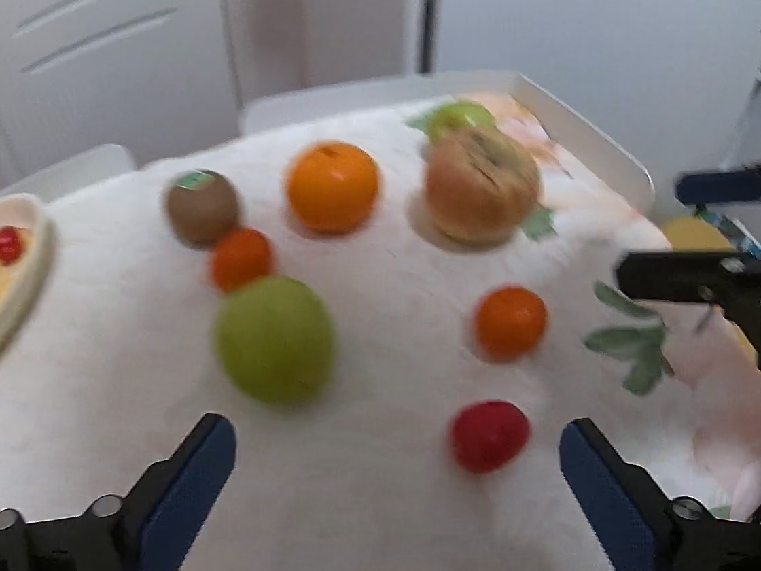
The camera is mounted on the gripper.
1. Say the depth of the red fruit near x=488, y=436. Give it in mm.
Around 154 mm.
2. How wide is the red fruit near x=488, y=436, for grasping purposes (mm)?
That'd be about 33 mm.
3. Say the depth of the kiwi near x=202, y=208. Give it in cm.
I'd say 22.8 cm.
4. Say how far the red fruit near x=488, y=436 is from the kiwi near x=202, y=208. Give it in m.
0.201 m or so.
